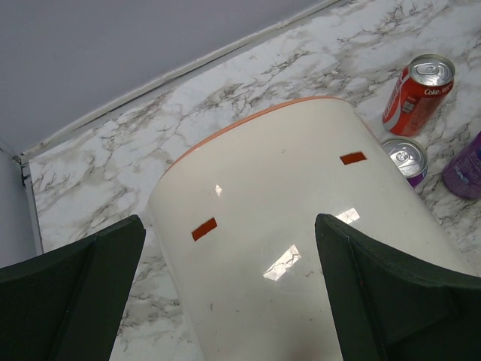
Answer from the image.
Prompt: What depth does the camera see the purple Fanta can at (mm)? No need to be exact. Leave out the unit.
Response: 378

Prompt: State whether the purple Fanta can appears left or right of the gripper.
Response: right

